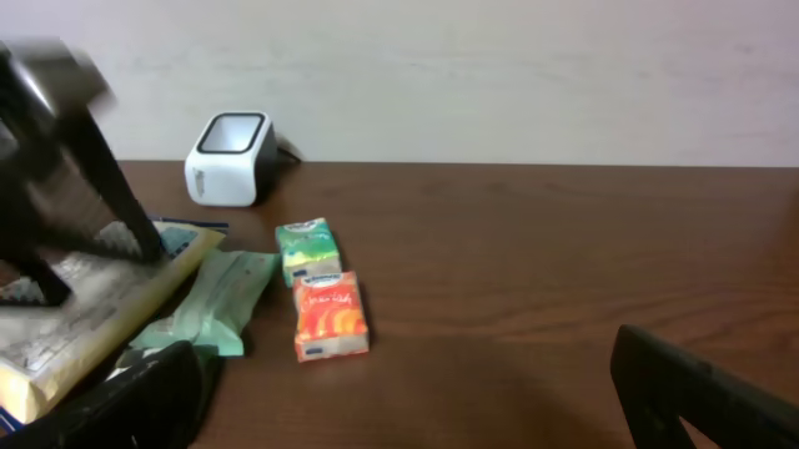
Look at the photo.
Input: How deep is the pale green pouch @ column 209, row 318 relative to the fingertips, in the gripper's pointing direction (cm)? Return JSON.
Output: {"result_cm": 16.4}
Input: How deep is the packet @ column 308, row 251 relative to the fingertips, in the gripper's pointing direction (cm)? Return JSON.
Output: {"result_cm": 25.4}
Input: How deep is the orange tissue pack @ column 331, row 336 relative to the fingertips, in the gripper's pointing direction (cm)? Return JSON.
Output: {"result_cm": 15.6}
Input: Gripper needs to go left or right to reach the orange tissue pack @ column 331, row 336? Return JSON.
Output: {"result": "left"}
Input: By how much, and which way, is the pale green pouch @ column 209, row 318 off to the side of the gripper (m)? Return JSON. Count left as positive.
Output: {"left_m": 0.136}
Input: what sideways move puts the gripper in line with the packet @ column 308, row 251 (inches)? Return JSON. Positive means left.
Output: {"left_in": 3.2}
